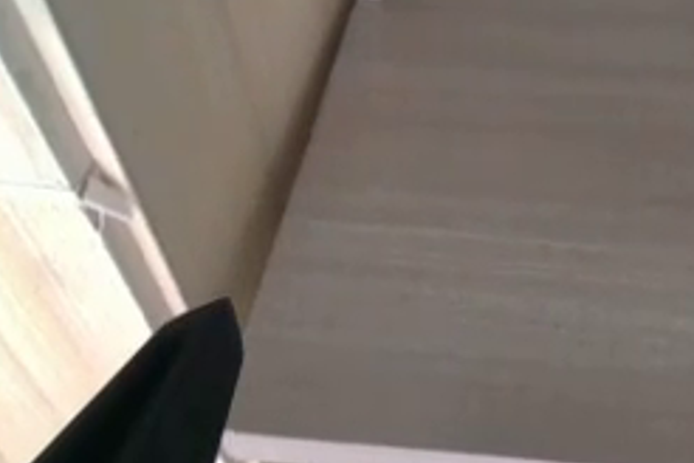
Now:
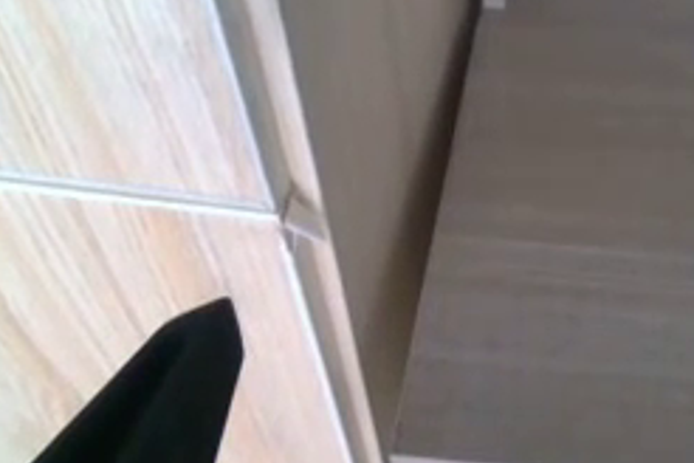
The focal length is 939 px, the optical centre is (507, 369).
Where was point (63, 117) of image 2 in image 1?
out of view
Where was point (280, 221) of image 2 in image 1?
[79, 199]
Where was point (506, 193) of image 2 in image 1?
[360, 178]
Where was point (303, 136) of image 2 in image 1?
[93, 115]
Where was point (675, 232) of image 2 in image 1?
[522, 215]
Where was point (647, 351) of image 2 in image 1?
[480, 330]
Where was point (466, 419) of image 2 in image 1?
[294, 395]
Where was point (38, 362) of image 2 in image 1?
out of view
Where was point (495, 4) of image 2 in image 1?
out of view
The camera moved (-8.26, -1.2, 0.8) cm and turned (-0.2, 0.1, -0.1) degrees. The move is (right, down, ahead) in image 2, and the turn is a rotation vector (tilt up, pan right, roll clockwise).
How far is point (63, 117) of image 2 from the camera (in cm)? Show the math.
Same point in image 1: out of view, so can't triangulate
Depth ≈ 32.9 cm
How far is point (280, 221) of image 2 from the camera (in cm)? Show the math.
Same point in image 1: (79, 199)
Lens distortion: small
Corrected for the turn = (79, 199) rotated by (0.2, -0.1, 0.1) degrees = (77, 195)
Disparity in x = 77 - 280 = -203 px
Pixels from centre = 77 - 507 = -430 px
Depth = (focal length · move right - pixels from centre · move ahead) / disparity = (939 · (-8.26) - (-430) · 0.8) / (-203) = (-7756.14 - (-344)) / (-203) = -7412.14 / (-203) = 36.5 cm
